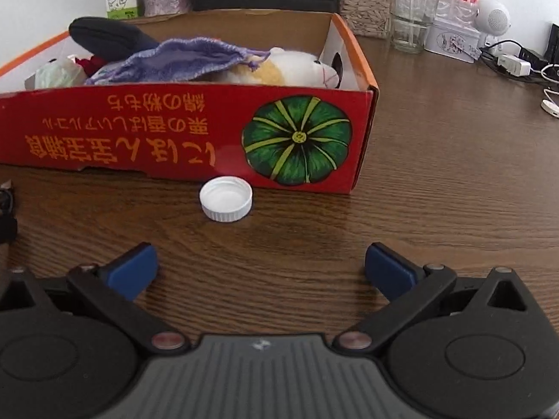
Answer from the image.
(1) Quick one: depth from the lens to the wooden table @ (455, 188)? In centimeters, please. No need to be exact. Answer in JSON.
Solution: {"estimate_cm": 20}
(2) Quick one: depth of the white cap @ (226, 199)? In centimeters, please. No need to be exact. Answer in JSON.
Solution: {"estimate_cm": 18}
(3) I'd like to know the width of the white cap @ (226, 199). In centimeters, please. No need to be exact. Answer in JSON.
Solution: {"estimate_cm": 3}
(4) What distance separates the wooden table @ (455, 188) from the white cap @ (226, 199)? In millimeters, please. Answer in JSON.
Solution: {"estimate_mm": 161}
